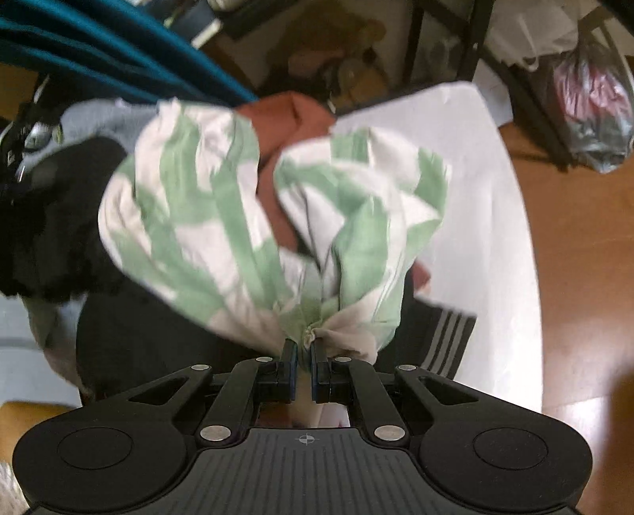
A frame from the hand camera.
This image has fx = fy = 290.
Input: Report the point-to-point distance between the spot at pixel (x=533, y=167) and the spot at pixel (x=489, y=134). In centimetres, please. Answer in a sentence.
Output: My estimate is 65.5 centimetres.
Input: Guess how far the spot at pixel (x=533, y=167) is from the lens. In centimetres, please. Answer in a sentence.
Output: It's roughly 66.7 centimetres from the lens.
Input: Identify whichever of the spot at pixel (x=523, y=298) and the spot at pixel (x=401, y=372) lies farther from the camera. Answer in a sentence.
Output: That's the spot at pixel (x=523, y=298).
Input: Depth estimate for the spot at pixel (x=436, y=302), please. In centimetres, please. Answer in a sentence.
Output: It's about 25.7 centimetres away.
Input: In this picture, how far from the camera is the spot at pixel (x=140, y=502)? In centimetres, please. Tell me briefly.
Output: Somewhere near 3.4 centimetres.
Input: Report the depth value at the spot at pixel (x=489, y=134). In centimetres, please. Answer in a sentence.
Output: I'd say 27.0 centimetres.
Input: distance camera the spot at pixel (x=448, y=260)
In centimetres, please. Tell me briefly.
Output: Somewhere near 26.0 centimetres.
